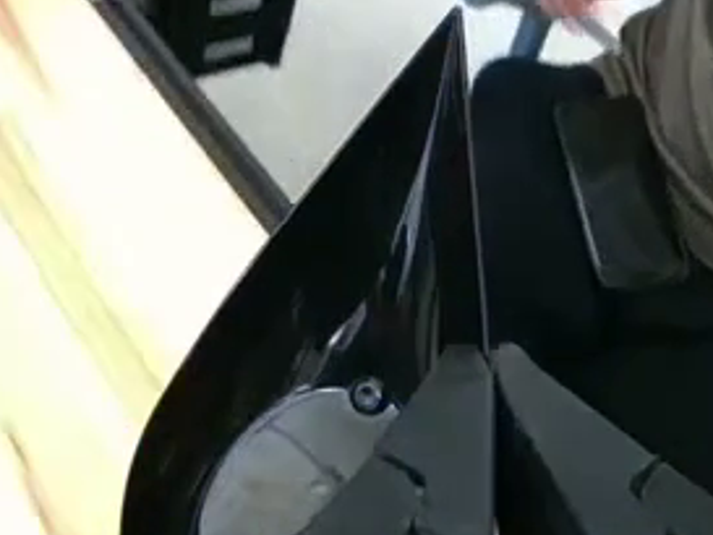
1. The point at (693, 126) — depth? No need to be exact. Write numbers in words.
Fifty-two centimetres.
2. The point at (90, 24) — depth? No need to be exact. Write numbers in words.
Forty-six centimetres.
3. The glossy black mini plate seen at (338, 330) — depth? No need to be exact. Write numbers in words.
Twelve centimetres.
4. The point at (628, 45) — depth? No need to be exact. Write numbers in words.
Sixty-two centimetres.
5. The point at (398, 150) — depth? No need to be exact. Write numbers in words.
Twelve centimetres.
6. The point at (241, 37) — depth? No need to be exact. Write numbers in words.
Seventy-five centimetres.
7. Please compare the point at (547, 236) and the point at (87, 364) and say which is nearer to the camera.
The point at (87, 364).
